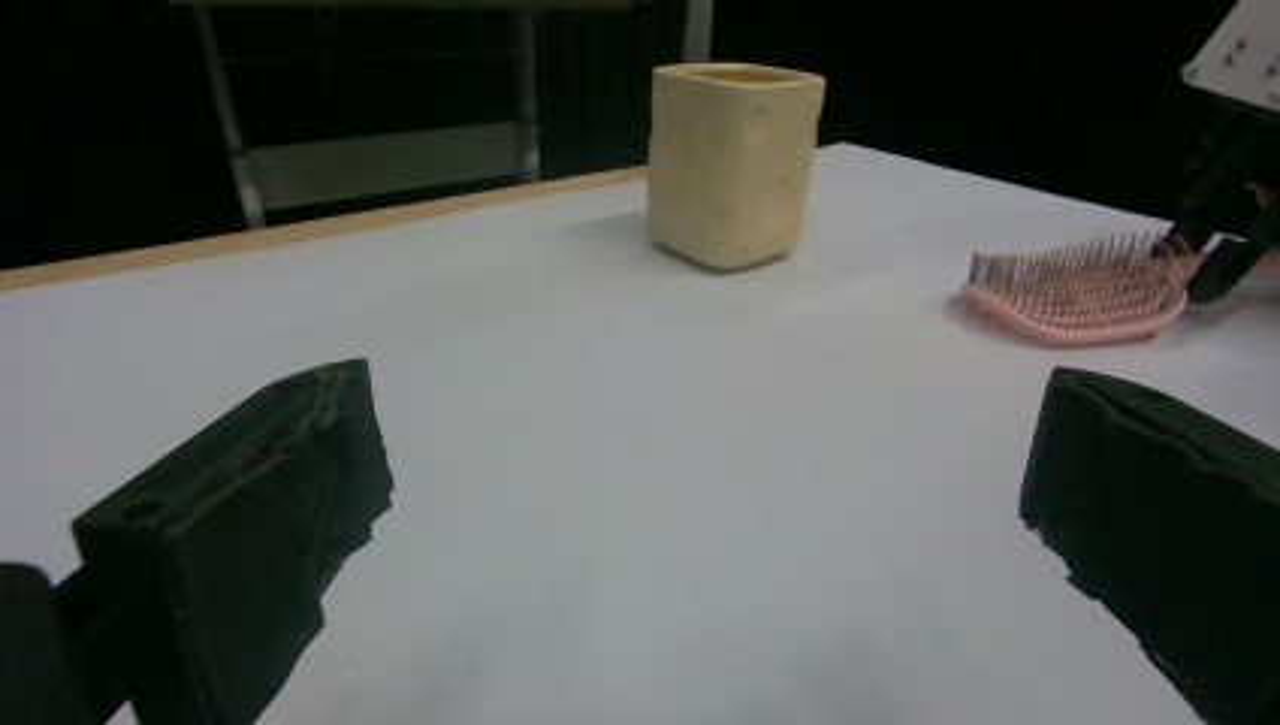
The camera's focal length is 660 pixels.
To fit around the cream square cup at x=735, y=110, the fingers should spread 97 millimeters.
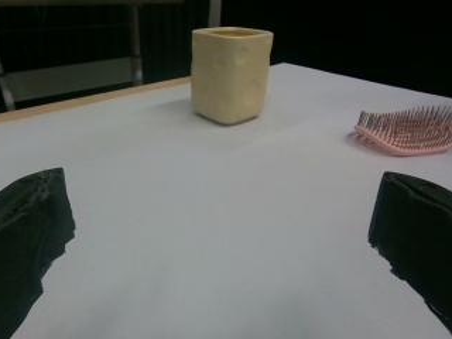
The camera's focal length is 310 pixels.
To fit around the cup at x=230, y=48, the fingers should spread 99 millimeters.
